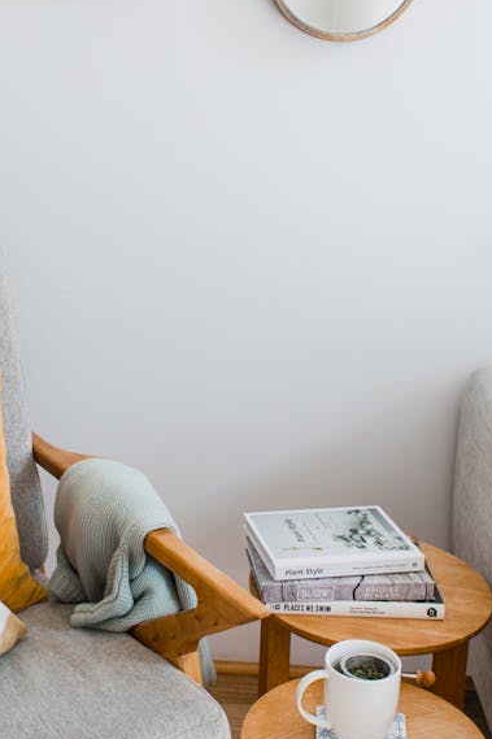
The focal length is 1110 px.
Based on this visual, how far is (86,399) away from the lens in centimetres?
198

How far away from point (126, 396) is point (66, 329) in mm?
162

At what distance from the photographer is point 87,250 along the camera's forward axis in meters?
1.90

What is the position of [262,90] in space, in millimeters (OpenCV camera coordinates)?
(27, -459, 1829)

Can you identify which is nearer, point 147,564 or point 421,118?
point 147,564

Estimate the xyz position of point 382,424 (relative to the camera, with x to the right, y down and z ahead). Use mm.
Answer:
(238, 96, 1992)

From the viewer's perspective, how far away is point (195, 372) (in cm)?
197

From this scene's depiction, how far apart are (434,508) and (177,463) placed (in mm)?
467

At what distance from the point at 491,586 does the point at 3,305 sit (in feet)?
2.72

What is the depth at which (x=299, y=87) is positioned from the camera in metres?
1.83

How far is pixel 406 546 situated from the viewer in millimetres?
1584

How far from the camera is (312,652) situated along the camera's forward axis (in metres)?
2.11

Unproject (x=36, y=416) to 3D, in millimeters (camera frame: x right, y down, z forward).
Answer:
(-378, 85, 1994)

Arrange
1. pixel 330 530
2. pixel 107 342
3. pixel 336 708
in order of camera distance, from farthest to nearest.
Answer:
pixel 107 342 → pixel 330 530 → pixel 336 708

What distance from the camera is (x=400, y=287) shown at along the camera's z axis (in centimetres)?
193

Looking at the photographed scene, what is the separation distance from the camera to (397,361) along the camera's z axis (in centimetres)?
196

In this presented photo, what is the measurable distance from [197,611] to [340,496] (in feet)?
2.53

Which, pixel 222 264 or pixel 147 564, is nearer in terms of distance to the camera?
pixel 147 564

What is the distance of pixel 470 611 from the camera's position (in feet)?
5.07

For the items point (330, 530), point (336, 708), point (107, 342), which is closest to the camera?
point (336, 708)

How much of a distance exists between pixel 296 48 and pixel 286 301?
1.39 feet

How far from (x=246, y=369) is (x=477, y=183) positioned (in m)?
0.50

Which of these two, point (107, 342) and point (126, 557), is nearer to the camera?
point (126, 557)
